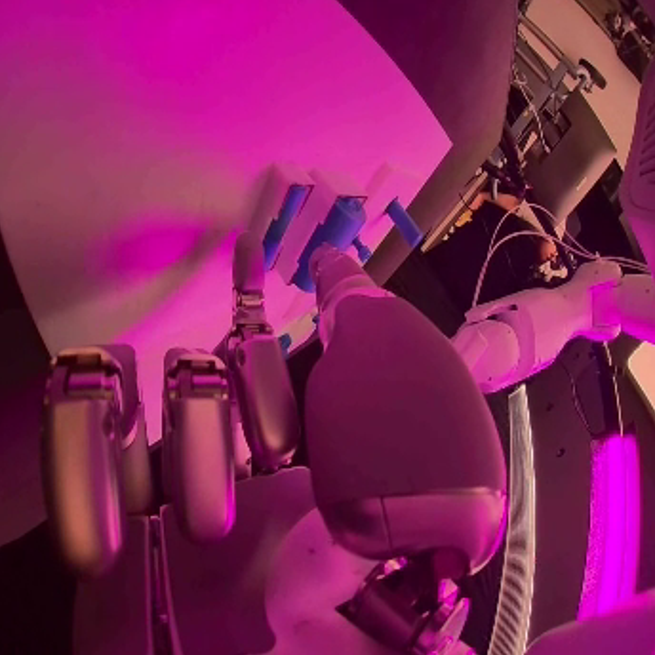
Operator: Distance from camera: which is greater, the spot at pixel [128, 246] or the spot at pixel [520, 372]?
Robot: The spot at pixel [520, 372].
Operator: What's the depth to the spot at pixel [208, 334]? Round it. Don't use digits.
Robot: Eighteen centimetres.
Operator: Calculate the distance from the spot at pixel [77, 305] to the spot at pixel [128, 246]. Round it. Don't use digits.
Robot: Three centimetres.
Operator: How do the spot at pixel [145, 271] and the spot at pixel [77, 305] compare, which is closer to the camera?
Robot: The spot at pixel [77, 305].
Operator: Could you estimate how far the spot at pixel [122, 282] is from the camera? Round it. Don't use digits.
Robot: Nine centimetres.
Operator: Tell me if the spot at pixel [197, 341] is nearer to the camera than 8 centimetres.
Robot: No.
